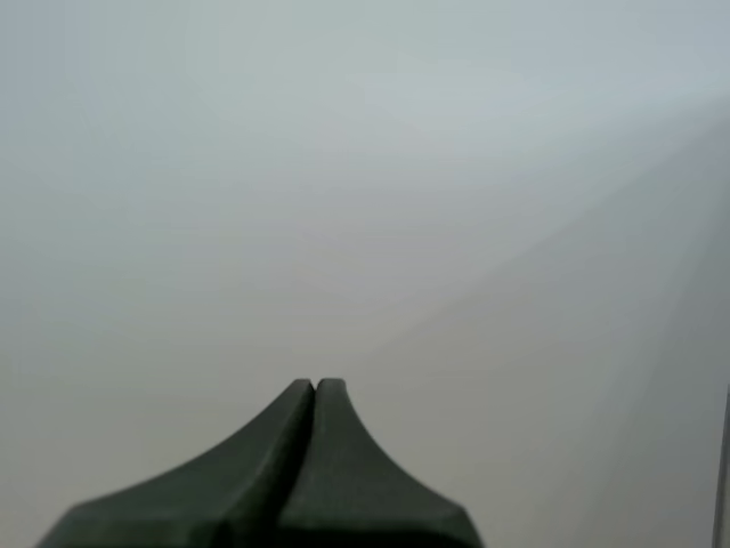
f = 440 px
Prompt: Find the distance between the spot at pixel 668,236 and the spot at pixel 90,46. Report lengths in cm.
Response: 65.6cm.

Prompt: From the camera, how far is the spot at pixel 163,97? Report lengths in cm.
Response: 46.8cm.

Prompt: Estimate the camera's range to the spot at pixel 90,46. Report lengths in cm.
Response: 46.5cm.

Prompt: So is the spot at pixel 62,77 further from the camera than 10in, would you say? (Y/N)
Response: Y.

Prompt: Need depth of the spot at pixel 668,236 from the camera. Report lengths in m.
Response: 0.478m.

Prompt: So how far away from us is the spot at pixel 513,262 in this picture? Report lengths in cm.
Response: 47.8cm.

